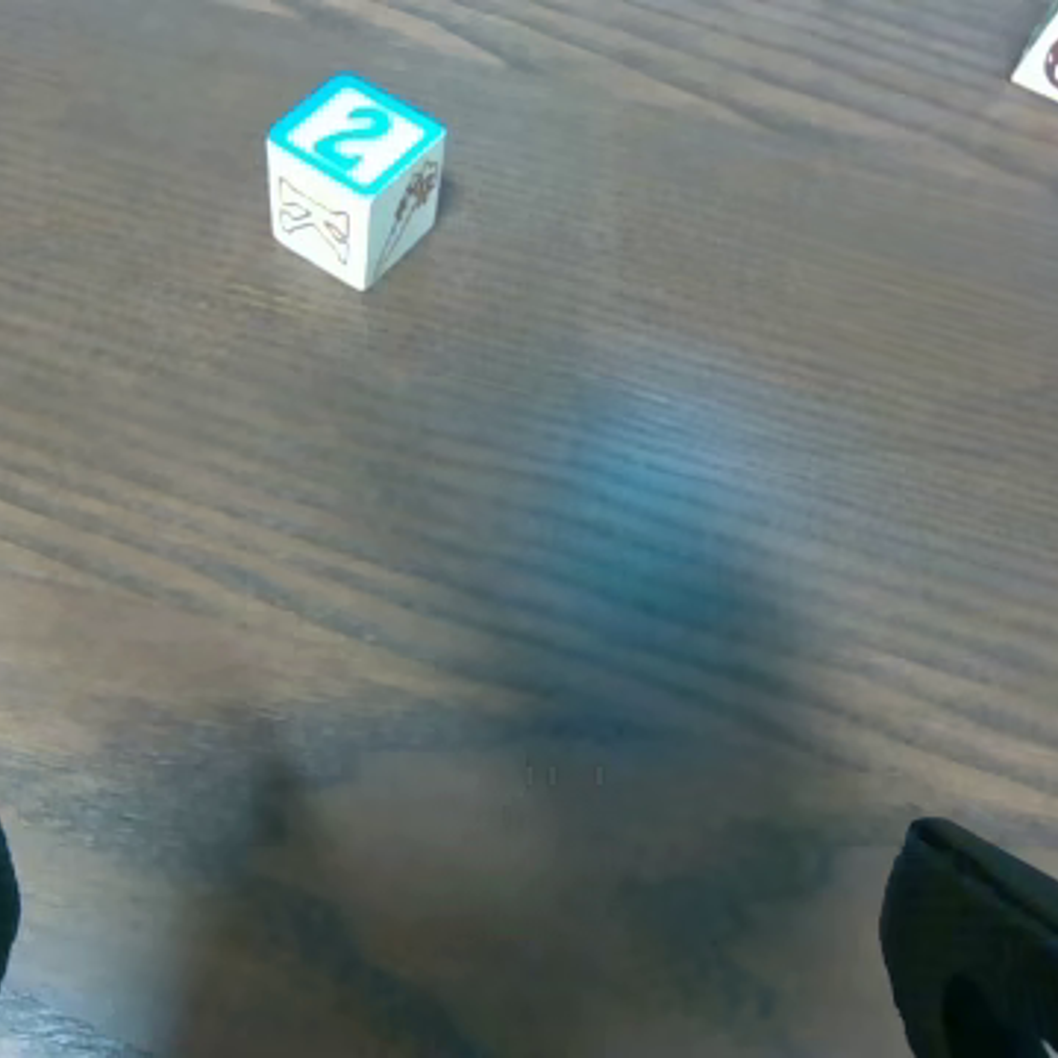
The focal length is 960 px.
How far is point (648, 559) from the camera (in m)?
0.20
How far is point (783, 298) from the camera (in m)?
0.24
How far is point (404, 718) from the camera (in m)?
0.18
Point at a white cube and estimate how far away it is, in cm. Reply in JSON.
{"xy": [354, 148], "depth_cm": 20.6}
